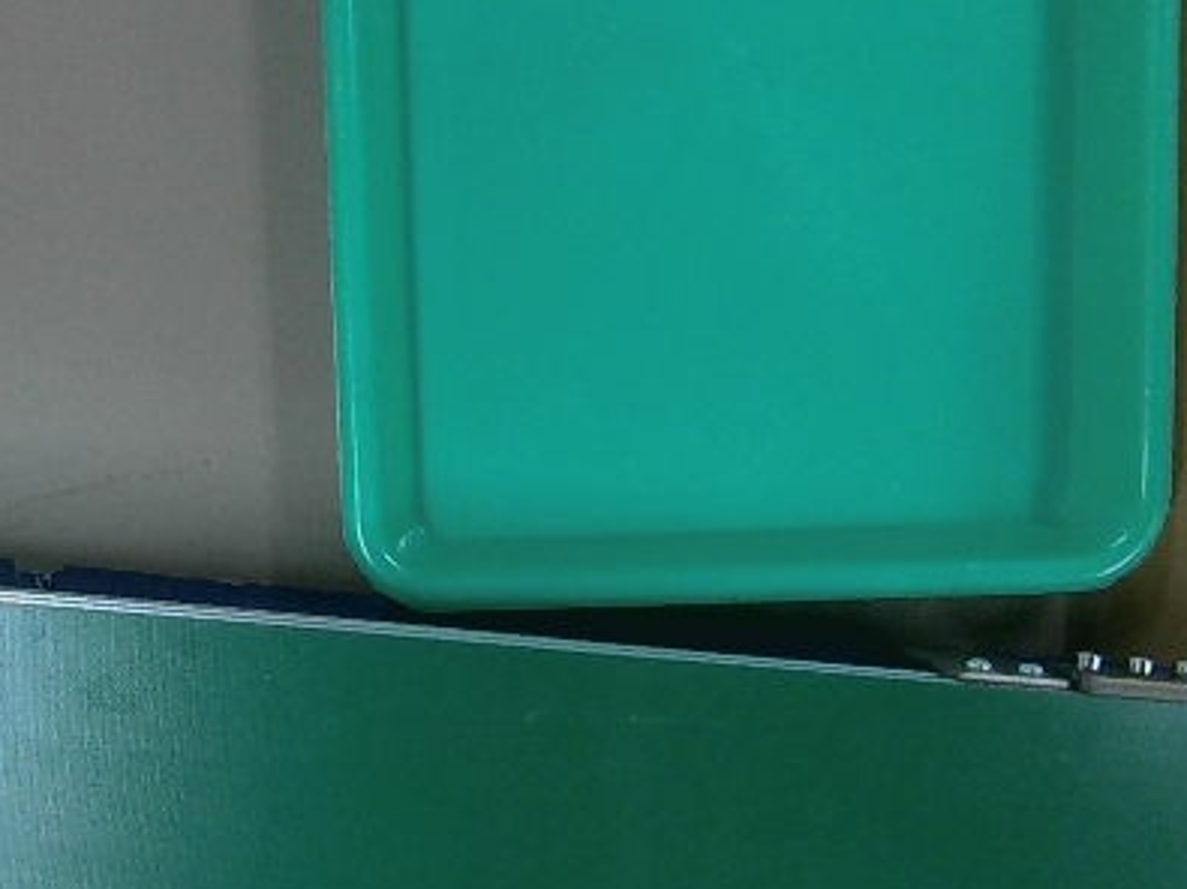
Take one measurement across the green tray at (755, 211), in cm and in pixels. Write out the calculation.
Real span ≈ 25.0 cm
Opposite edges: (335, 252), (1173, 252)
Apparent span = 1173 - 335 = 838 px
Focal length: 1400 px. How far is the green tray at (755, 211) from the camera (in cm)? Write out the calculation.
Depth = focal length · real span / apparent span = 1400 · 25.0 / 838 = 41.8 cm
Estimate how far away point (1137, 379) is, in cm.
42.1
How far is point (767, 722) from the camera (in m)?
0.389
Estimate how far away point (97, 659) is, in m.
0.387
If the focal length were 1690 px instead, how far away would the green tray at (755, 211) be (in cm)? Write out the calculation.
Depth = focal length · real span / apparent span = 1690 · 25.0 / 838 = 50.4 cm
